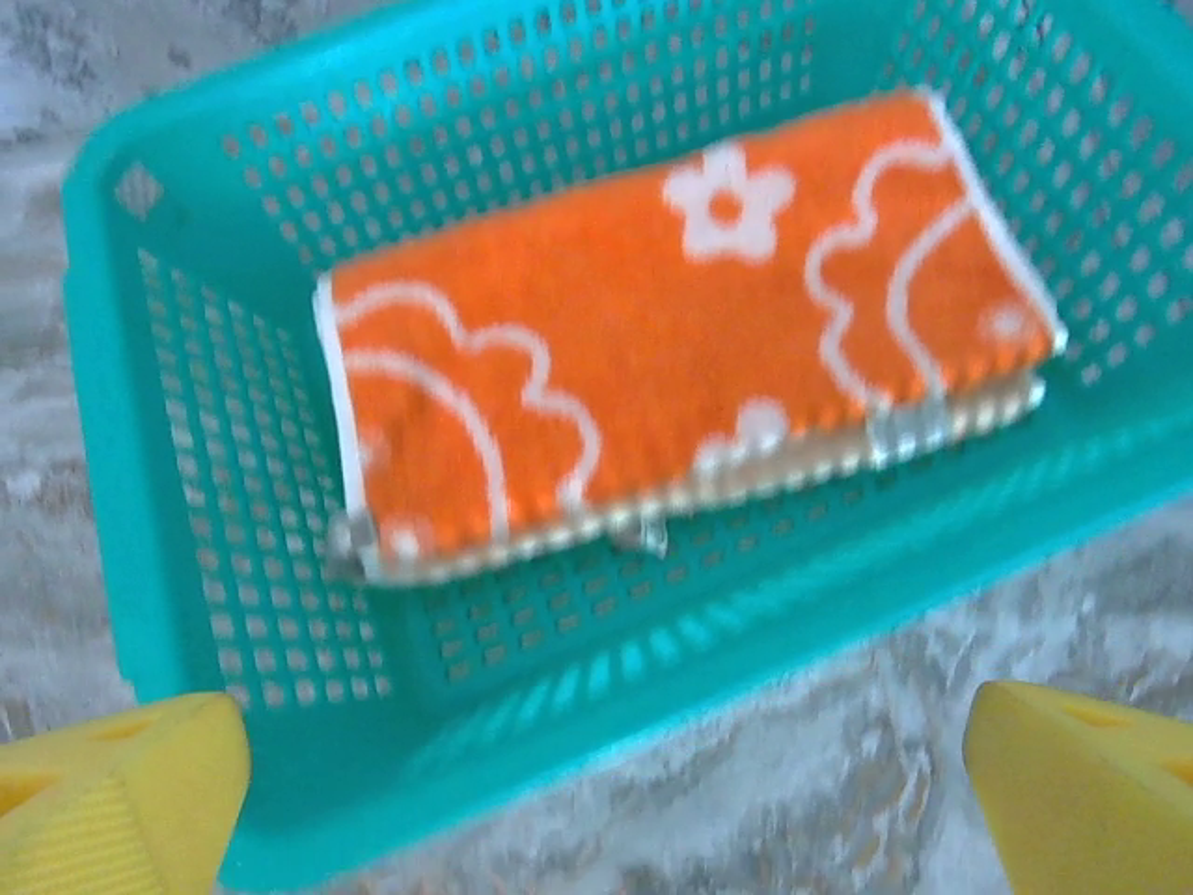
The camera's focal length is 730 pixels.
Question: 2.6 inches of clearance, enough for the sun-face towel seen at 742,317? True or false?
Answer: false

Question: Along its longest axis, how long is the sun-face towel seen at 742,317?
Answer: 9.6 inches

Question: What's the distance from my viewpoint to the sun-face towel seen at 742,317?
Answer: 10.4 inches

